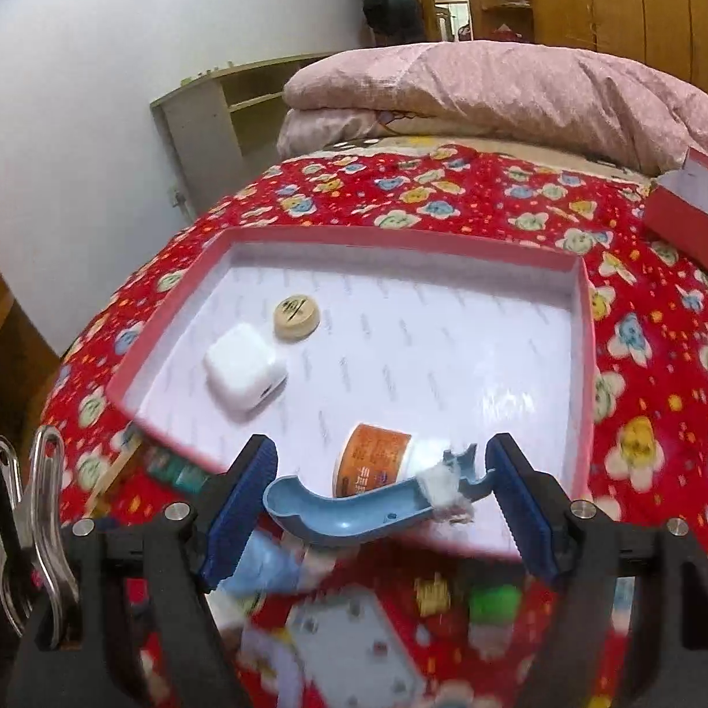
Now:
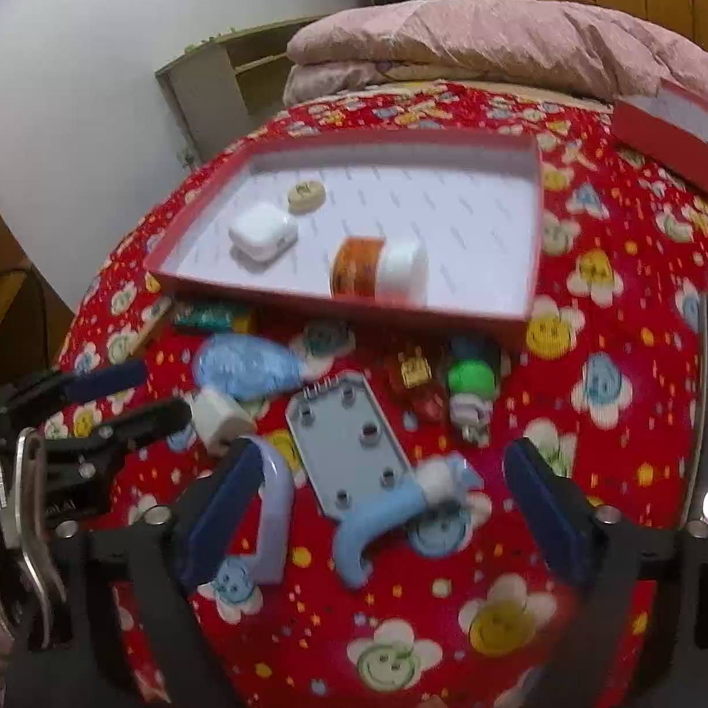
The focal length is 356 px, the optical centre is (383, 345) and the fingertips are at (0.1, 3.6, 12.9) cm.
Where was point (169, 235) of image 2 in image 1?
[140, 342]
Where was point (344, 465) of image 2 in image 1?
[353, 675]
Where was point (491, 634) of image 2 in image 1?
out of view
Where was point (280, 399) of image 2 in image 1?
[276, 597]
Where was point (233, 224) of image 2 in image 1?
[209, 352]
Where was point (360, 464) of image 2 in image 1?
[370, 676]
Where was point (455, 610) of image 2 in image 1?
out of view
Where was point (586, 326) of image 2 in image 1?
[621, 520]
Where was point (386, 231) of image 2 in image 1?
[396, 384]
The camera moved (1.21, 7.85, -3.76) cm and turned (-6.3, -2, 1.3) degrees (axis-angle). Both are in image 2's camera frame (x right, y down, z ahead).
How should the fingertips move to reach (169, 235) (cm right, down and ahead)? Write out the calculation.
Same point in image 1: (140, 342)
Lens distortion: too large to triangulate
Depth ≈ 25.5 cm
Right of the camera ≈ -18.3 cm
Down from the camera ≈ -9.5 cm
Offset = (right, down, depth) - fingertips = (-18.3, -9.5, 25.5) - (0.1, 3.6, 12.9) = (-18.4, -13.1, 12.6) cm
Between the fingers? no
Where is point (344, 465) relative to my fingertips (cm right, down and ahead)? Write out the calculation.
Same point in image 1: (353, 675)
Lens distortion: too large to triangulate
Depth ≈ 16.1 cm
Right of the camera ≈ -1.8 cm
Down from the camera ≈ 5.6 cm
Offset = (right, down, depth) - fingertips = (-1.8, 5.6, 16.1) - (0.1, 3.6, 12.9) = (-1.9, 2.0, 3.2) cm
Between the fingers? no
